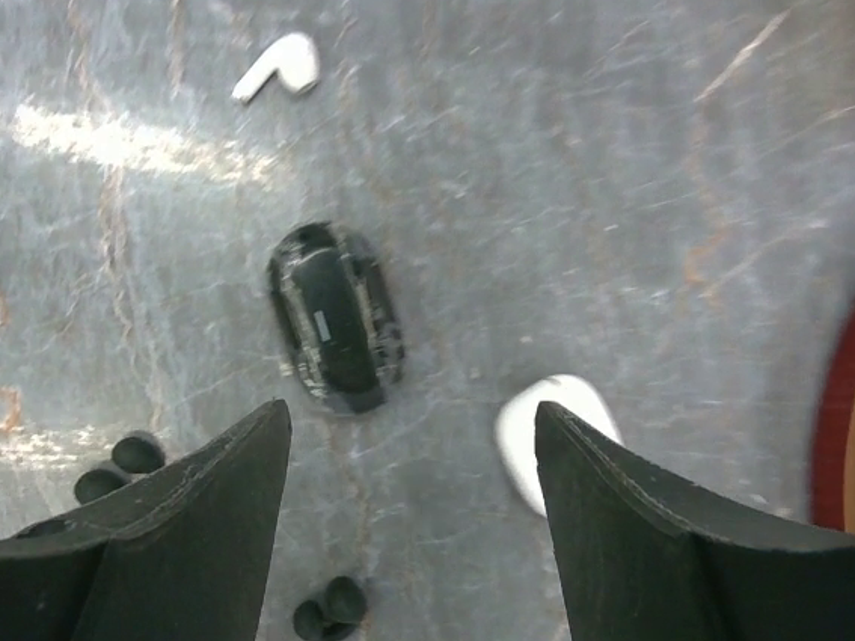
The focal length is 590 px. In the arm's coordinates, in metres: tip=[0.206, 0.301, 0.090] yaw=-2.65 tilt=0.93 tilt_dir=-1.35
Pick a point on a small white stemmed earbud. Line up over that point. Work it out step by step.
Small white stemmed earbud: pixel (290, 56)
Spot straight below the gripper: (359, 405)
Error right in the image ≈ -0.022 m
Error up in the image ≈ 0.120 m
Image right, in the arm's axes = (cos(yaw), sin(yaw)) = (cos(-2.65), sin(-2.65)) = (-0.882, -0.472)
Image up, in the arm's axes = (-sin(yaw), cos(yaw)) = (0.472, -0.882)
Move = error right * image right + error up * image up = -0.022 * (-0.882, -0.472) + 0.120 * (0.472, -0.882) = (0.076, -0.095) m
New position = tip + move = (0.206, 0.301) + (0.076, -0.095) = (0.282, 0.206) m
Length of the move = sqrt(0.076^2 + (-0.095)^2) = 0.122 m
Lined up before moving (within 0.02 m)? 0.122 >= 0.02, so no
